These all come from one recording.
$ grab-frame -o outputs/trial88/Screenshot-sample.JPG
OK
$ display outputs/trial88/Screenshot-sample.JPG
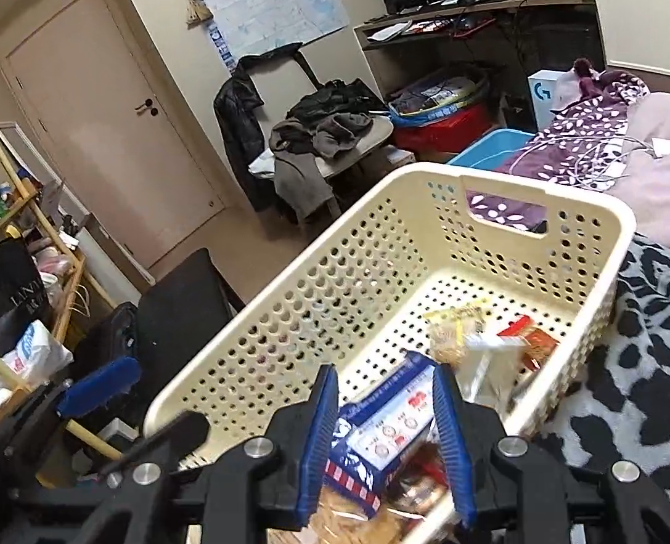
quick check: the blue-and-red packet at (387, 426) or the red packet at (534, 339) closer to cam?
the blue-and-red packet
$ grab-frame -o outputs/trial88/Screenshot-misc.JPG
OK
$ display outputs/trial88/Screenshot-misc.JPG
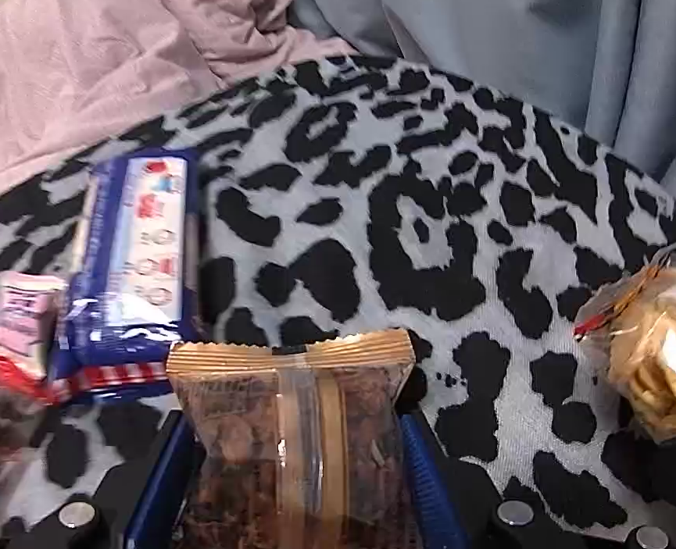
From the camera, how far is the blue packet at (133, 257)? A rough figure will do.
about 15 cm
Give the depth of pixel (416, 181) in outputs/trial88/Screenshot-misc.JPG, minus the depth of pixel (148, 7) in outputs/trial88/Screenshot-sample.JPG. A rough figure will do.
-117 cm
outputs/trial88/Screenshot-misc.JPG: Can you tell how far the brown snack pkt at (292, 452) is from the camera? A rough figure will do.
about 10 cm
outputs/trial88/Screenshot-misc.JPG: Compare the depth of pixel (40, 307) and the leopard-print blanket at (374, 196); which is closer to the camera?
pixel (40, 307)
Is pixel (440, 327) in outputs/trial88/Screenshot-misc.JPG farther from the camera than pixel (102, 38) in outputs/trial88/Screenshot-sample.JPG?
no
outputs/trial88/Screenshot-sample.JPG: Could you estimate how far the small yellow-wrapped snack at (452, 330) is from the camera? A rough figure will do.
about 26 cm
